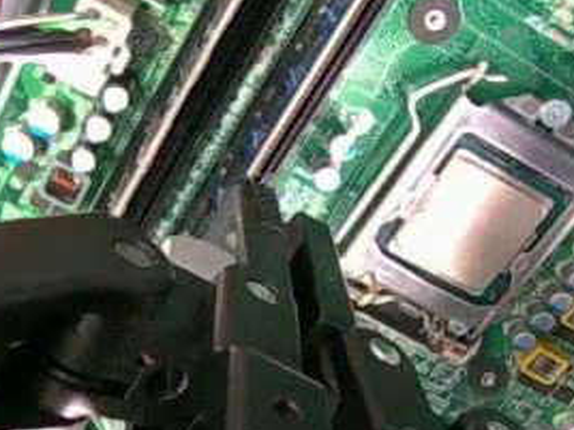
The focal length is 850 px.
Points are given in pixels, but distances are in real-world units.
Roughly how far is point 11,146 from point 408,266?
4.21 inches

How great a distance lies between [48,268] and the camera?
103 millimetres

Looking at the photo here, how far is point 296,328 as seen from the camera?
123 mm

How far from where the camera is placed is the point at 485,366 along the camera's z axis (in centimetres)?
24.9

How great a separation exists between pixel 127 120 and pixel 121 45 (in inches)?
0.91

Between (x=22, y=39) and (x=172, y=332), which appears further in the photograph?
(x=22, y=39)

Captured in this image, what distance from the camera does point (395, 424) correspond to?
4.40 inches

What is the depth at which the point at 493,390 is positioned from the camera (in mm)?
252

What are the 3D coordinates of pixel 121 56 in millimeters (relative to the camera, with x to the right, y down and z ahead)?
(-37, -34, 187)

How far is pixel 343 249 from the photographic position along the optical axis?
228mm

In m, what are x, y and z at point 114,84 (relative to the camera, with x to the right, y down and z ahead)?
(-0.040, -0.030, 0.199)

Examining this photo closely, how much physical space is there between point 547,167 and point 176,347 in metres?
0.134

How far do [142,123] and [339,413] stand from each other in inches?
4.23

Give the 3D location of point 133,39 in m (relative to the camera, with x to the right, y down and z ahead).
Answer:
(-0.036, -0.040, 0.199)

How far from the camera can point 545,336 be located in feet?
0.801

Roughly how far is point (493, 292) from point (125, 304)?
0.146m

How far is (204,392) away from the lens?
0.101m

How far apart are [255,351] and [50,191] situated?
0.415ft

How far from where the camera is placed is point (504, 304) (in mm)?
236
